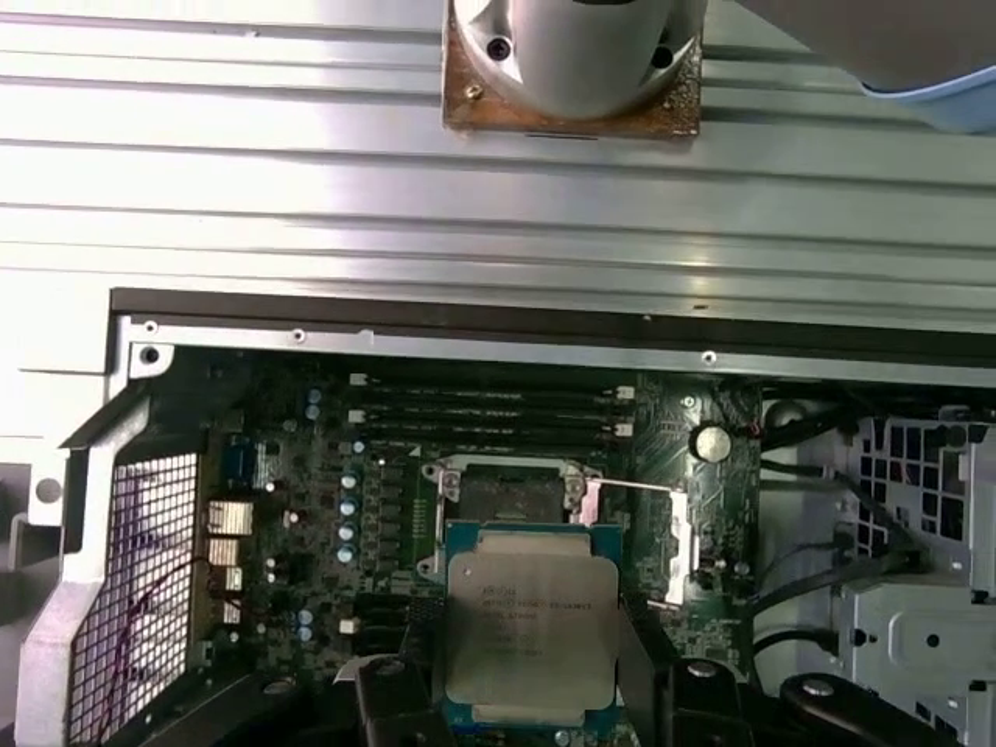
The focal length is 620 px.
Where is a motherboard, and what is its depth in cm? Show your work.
Pixel: (354, 458)
Opposite edges: (212, 513), (756, 533)
Size in pixels = √((756 − 212)² + (533 − 513)²) = 544 px
Physical size ≈ 30.1 cm
Depth = focal length × physical size ÷ size in pixels = 620 × 30.1 ÷ 544 = 34.3 cm
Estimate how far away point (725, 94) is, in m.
0.39
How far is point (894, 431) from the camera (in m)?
0.34
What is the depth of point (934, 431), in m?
0.30
